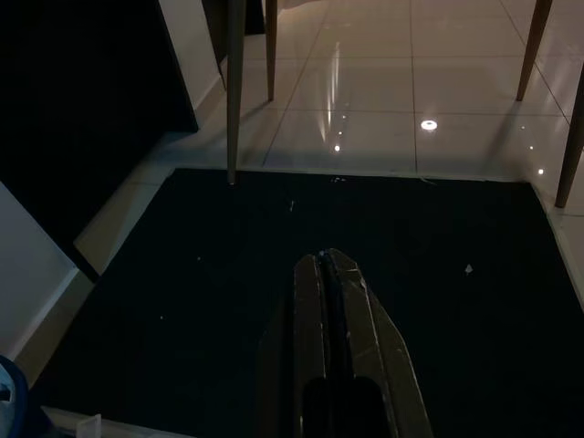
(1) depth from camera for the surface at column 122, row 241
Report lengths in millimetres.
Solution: roughly 1154 mm
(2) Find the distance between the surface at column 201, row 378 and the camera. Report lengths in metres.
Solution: roughly 0.843 m
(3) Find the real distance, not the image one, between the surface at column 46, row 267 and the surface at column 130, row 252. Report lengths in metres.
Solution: roughly 0.246 m
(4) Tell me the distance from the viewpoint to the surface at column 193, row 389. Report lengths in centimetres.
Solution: roughly 83.0 cm
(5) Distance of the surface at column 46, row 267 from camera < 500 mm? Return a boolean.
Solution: false
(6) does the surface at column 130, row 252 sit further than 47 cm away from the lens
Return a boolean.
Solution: true
